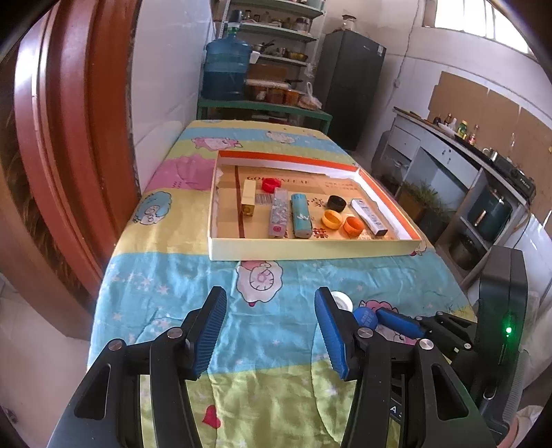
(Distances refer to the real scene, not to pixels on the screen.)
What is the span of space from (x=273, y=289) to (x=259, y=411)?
0.118 m

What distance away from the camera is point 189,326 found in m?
0.082

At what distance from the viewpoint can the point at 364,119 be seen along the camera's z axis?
2076mm

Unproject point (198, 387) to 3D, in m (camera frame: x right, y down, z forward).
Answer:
(-0.056, 0.115, 0.125)

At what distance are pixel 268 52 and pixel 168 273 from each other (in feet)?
7.683

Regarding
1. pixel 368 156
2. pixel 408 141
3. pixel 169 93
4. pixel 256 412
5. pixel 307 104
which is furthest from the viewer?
pixel 368 156

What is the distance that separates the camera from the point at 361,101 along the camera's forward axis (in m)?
1.903

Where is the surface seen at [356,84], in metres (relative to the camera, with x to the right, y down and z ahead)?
(0.914, -1.650, 1.744)

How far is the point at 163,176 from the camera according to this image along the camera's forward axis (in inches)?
12.79

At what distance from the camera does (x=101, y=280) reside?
25.4cm

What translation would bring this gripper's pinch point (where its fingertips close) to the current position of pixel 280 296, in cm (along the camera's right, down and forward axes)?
(0.8, 2.4, 7.2)

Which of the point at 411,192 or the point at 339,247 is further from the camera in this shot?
the point at 411,192

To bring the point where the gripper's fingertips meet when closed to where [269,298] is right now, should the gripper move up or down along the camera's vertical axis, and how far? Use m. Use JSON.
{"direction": "down", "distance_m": 0.025}

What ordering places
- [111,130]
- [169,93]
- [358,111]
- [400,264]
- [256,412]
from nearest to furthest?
[256,412]
[111,130]
[400,264]
[169,93]
[358,111]

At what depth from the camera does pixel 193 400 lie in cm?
11.5

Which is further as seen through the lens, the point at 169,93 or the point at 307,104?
the point at 307,104

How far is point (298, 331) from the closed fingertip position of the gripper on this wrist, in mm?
74

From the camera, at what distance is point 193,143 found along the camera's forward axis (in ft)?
1.501

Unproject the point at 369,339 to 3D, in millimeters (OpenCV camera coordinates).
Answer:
(38, 41, 71)

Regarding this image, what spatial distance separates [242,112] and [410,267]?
1.931 m

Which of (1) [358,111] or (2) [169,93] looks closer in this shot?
(2) [169,93]

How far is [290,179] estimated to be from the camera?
1.246ft

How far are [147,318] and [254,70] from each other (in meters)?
1.371

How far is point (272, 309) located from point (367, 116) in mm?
2754

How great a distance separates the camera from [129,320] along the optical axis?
5.86 inches

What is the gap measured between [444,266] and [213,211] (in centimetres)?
39.1

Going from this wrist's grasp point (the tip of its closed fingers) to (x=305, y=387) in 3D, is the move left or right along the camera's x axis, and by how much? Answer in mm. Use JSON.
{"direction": "right", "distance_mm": 27}
